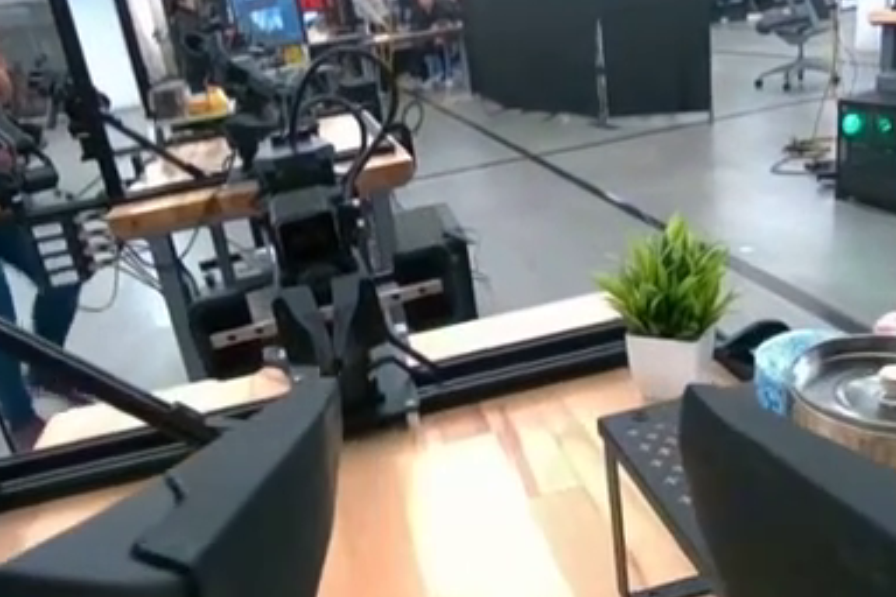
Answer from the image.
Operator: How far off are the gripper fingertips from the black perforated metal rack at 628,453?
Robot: roughly 32.1 centimetres
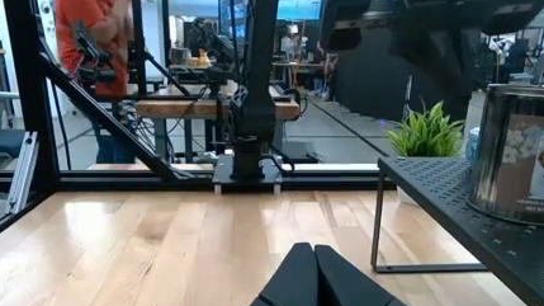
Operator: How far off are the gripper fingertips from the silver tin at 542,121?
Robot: roughly 23.0 centimetres
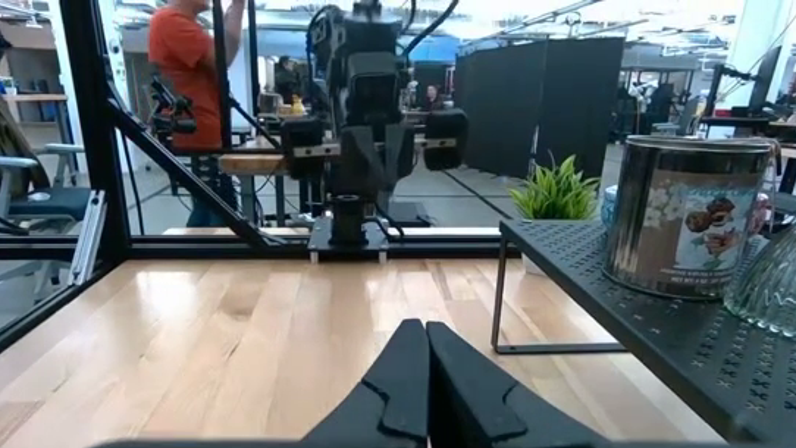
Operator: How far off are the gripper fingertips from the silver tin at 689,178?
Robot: roughly 22.9 centimetres
